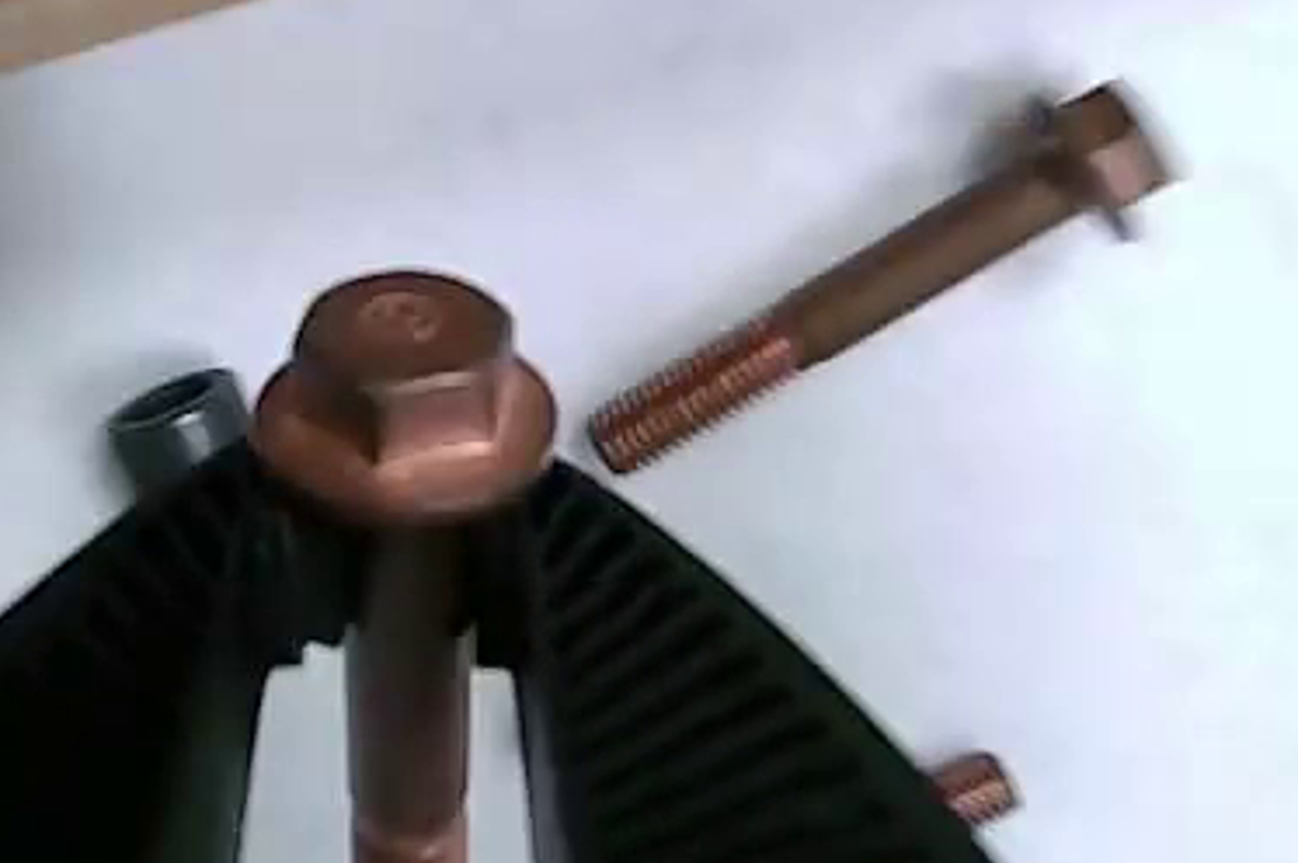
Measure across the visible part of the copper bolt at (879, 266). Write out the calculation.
Physical size ~ 6.9 cm
Edges: (651, 376), (1147, 138)
Size in pixels = sqrt((1147 - 651)**2 + (376 - 138)**2) = 550 px
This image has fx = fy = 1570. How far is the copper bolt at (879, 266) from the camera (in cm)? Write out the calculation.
Depth = focal length * physical size / size in pixels = 1570 * 6.9 / 550 = 19.7 cm
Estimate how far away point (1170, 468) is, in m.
0.219
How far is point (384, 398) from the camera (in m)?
0.118
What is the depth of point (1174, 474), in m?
0.219
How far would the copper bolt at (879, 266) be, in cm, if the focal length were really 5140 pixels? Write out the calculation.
Depth = focal length * physical size / size in pixels = 5140 * 6.9 / 550 = 64.5 cm
